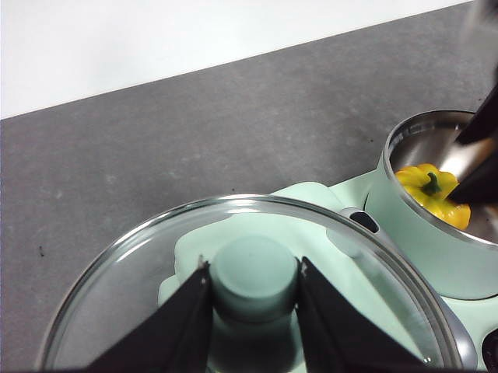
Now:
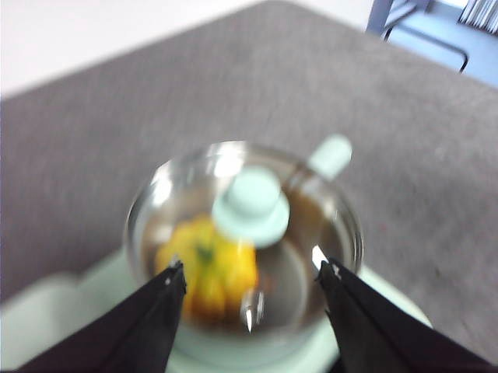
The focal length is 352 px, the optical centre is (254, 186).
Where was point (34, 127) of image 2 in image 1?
[269, 85]
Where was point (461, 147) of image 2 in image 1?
out of view
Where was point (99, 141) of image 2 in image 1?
[317, 103]
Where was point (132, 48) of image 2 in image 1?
[346, 35]
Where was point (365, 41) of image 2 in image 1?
out of view
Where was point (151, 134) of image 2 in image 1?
[359, 104]
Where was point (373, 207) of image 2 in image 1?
out of view
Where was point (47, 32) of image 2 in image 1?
[291, 13]
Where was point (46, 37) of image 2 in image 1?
[289, 17]
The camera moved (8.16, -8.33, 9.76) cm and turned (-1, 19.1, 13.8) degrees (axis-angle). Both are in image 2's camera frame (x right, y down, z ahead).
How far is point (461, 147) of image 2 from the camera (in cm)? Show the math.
Same point in image 1: out of view, so can't triangulate
Estimated depth ≈ 54.5 cm
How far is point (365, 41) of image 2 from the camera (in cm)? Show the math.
Same point in image 1: out of view, so can't triangulate
Estimated depth ≈ 74.1 cm
